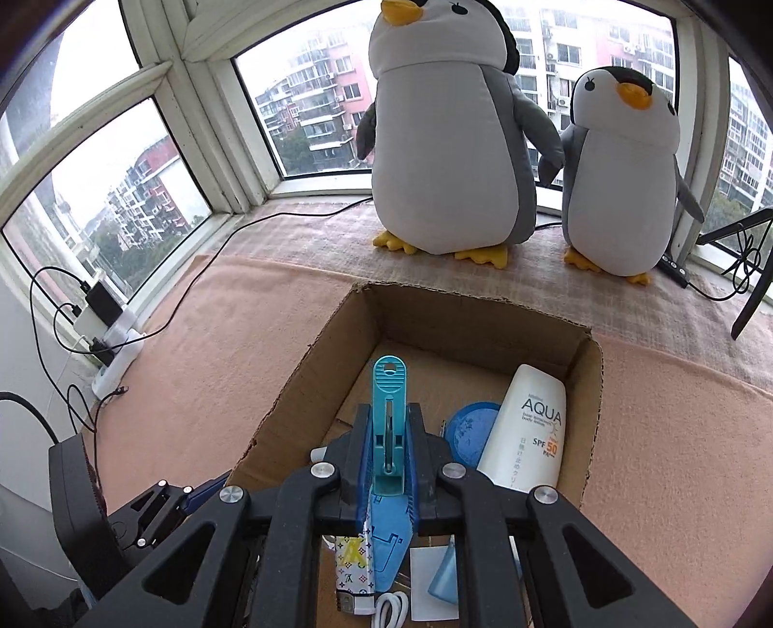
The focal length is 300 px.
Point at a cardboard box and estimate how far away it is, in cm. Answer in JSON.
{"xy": [463, 347], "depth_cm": 21.1}
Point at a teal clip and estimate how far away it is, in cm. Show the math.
Pixel: (390, 376)
Edge pixels: (373, 425), (404, 425)
Apparent size = 404 - 373 = 31 px
Real size ≈ 1.1 cm
Distance = focal length · real size / apparent size = 300 · 1.1 / 31 = 10.6 cm
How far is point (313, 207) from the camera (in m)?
0.447
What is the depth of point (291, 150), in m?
0.457
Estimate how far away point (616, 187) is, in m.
0.177
